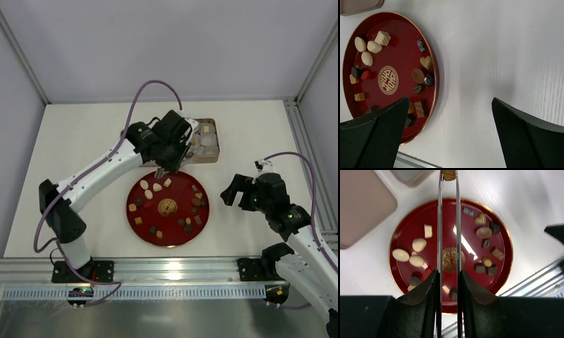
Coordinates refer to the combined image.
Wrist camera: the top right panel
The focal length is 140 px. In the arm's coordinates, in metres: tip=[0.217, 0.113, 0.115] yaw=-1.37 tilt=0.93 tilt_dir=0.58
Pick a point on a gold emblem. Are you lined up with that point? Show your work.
Gold emblem: at (388, 80)
Going straight down, the gripper lands at: (477, 92)
Gap right in the image ≈ -0.215 m
Gap up in the image ≈ 0.019 m
Image right, in the arm's axes = (cos(yaw), sin(yaw)) = (cos(-1.37), sin(-1.37)) = (0.199, -0.980)
Image up, in the arm's axes = (-sin(yaw), cos(yaw)) = (0.980, 0.199)
Move = gap right × image right + gap up × image up = -0.215 × (0.199, -0.980) + 0.019 × (0.980, 0.199) = (-0.024, 0.214) m
Target = tip + move = (0.217, 0.113) + (-0.024, 0.214) = (0.193, 0.327) m
Length of the move = √((-0.024)² + 0.214²) = 0.215 m
Lined up (within 0.02 m)? 0.215 ≥ 0.02, so no
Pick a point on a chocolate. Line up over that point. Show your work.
Chocolate: at (426, 62)
Going straight down, the gripper lands at: (477, 92)
Gap right in the image ≈ -0.096 m
Gap up in the image ≈ 0.055 m
Image right, in the arm's axes = (cos(yaw), sin(yaw)) = (cos(-1.37), sin(-1.37)) = (0.199, -0.980)
Image up, in the arm's axes = (-sin(yaw), cos(yaw)) = (0.980, 0.199)
Move = gap right × image right + gap up × image up = -0.096 × (0.199, -0.980) + 0.055 × (0.980, 0.199) = (0.035, 0.105) m
Target = tip + move = (0.217, 0.113) + (0.035, 0.105) = (0.252, 0.218) m
Length of the move = √(0.035² + 0.105²) = 0.111 m
Lined up to begin with (within 0.02 m)? 0.111 ≥ 0.02, so no
